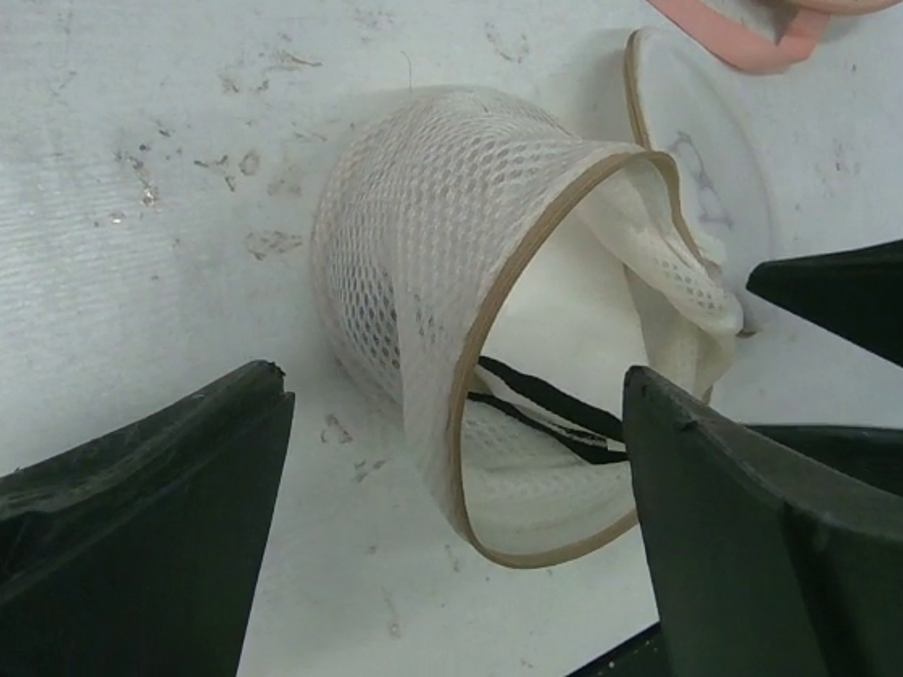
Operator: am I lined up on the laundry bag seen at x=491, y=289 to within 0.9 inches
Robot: yes
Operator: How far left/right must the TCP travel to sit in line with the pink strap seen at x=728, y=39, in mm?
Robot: I'd say 149 millimeters right.
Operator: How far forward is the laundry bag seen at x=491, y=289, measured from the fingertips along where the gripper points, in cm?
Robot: I'd say 2.8 centimeters.
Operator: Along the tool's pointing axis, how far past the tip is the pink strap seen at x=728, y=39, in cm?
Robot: Looks like 29.3 centimeters.
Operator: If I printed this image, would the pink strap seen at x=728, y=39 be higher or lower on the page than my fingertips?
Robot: The pink strap seen at x=728, y=39 is higher in the image.
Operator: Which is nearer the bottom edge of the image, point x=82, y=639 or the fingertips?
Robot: Point x=82, y=639 is closer to the bottom edge than the fingertips.
